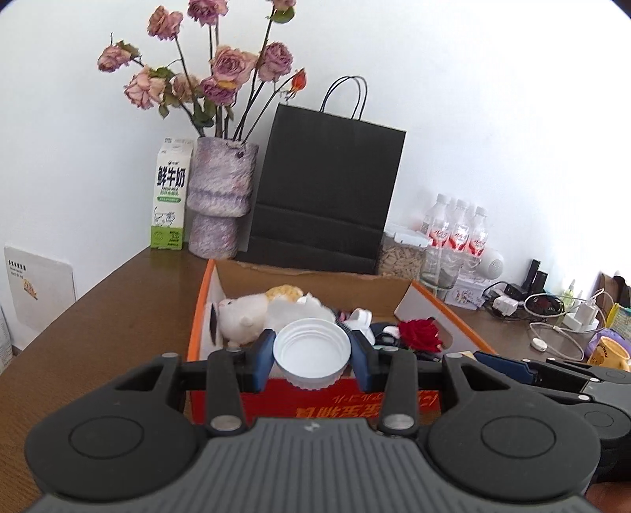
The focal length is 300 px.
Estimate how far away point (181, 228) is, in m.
0.576
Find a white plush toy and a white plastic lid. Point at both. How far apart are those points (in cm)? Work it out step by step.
White plush toy: pixel (242, 319), depth ≈ 32.3 cm
White plastic lid: pixel (312, 351), depth ≈ 13.1 cm
Gap in the image plane ≈ 8.3 cm
Depth gap = 32.3 − 13.1 = 19.2 cm
Distance = √(gap in the image plane² + depth gap²) = √(8.3² + 19.2²) = 20.9 cm
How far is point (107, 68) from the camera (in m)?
0.358
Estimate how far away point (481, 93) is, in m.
0.576
